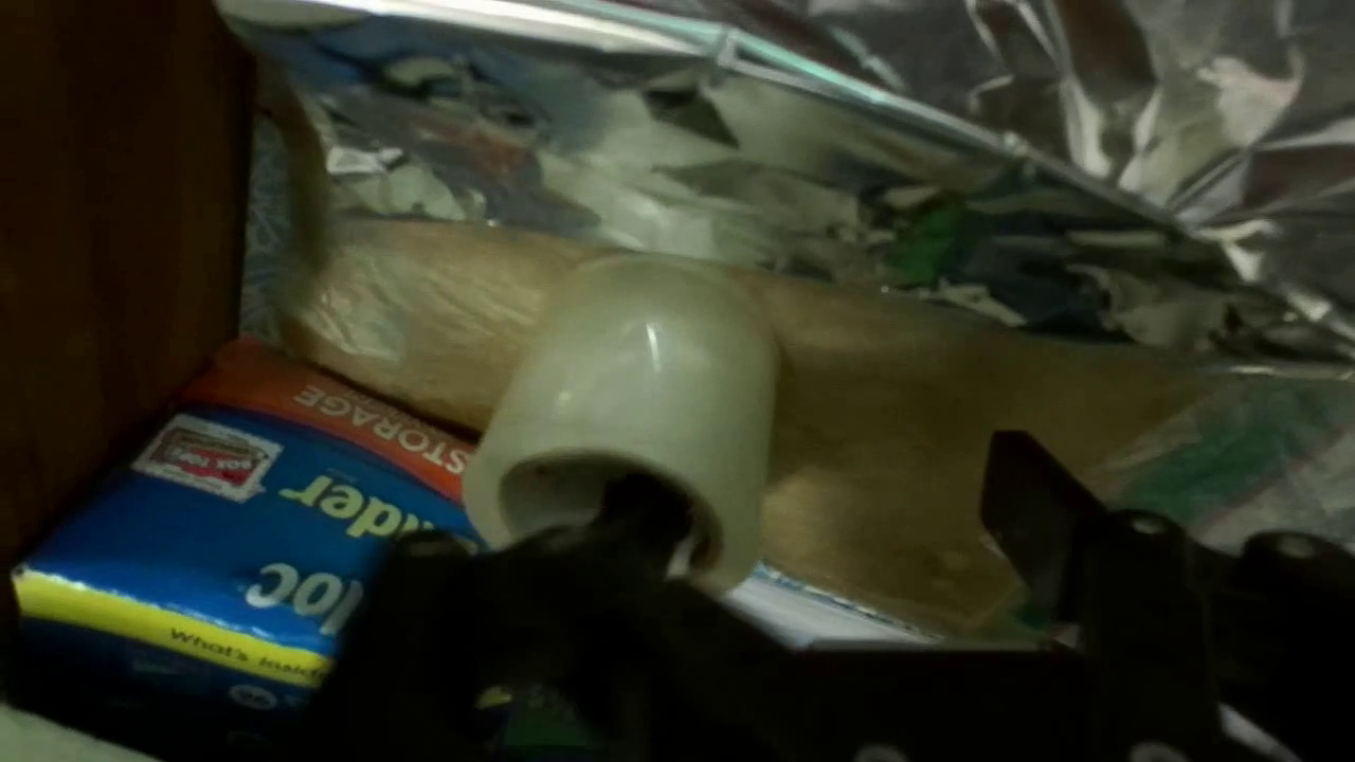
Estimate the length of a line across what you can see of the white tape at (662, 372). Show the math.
Physical span ≈ 5.0 cm
Opposite edges: (508, 387), (769, 440)
Span in pixels = √((769 − 508)² + (440 − 387)²) = 266 px
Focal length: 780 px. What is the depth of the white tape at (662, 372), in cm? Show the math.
Depth = focal length × physical span / span in pixels = 780 × 5.0 / 266 = 14.7 cm
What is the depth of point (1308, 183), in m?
0.12
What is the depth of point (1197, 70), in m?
0.12
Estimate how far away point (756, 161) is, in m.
0.11
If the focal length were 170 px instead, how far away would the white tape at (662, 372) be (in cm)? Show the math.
Depth = focal length × physical span / span in pixels = 170 × 5.0 / 266 = 3.2 cm
